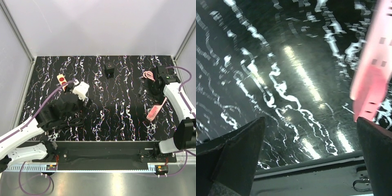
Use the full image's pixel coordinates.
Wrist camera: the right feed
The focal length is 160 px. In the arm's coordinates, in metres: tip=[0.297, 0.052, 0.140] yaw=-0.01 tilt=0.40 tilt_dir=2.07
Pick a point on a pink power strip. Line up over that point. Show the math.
Pink power strip: pixel (388, 53)
Where the gripper would land: (327, 71)
Error right in the image ≈ 0.080 m
Error up in the image ≈ 0.040 m
Image right, in the arm's axes = (cos(yaw), sin(yaw)) = (cos(-0.01), sin(-0.01)) = (1.000, -0.010)
Image up, in the arm's axes = (-sin(yaw), cos(yaw)) = (0.010, 1.000)
Move = error right × image right + error up × image up = 0.080 × (1.000, -0.010) + 0.040 × (0.010, 1.000) = (0.080, 0.039) m
Goal = tip + move = (0.297, 0.052) + (0.080, 0.039) = (0.377, 0.091) m
Length of the move = √(0.080² + 0.039²) = 0.089 m
Already lined up (within 0.02 m)? 0.089 ≥ 0.02, so no
